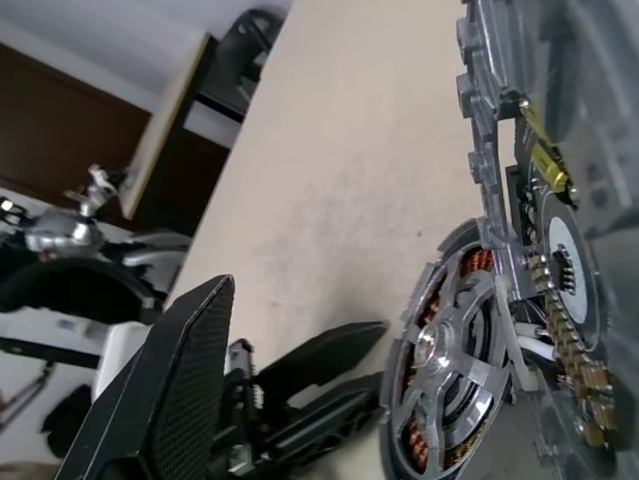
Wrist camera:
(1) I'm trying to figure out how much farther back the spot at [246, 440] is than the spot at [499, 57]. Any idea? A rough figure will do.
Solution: 0.12 meters
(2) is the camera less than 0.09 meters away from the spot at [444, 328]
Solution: no
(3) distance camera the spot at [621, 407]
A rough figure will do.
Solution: 0.07 meters
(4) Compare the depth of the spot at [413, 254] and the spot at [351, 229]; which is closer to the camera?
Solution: the spot at [413, 254]
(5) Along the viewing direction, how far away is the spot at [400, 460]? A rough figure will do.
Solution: 0.15 meters
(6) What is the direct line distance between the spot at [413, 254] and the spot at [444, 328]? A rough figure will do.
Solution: 0.09 meters
